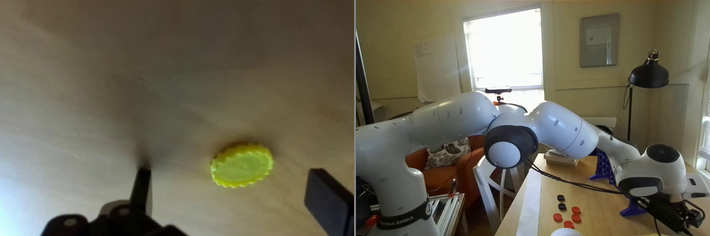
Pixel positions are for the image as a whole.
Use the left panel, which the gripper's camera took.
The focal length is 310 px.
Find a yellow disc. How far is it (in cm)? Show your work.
Position in the image: (242, 166)
Edges: (210, 172), (272, 157)
Span in pixels = √((272 - 210)² + (172 - 157)²) = 64 px
Actual span ≈ 3.1 cm
Distance from the camera = focal length × actual span / span in pixels = 310 × 3.1 / 64 = 15.0 cm
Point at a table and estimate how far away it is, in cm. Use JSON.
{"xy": [49, 115], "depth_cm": 11.8}
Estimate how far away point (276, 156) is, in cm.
16.1
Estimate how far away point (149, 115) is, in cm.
12.6
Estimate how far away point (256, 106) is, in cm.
12.9
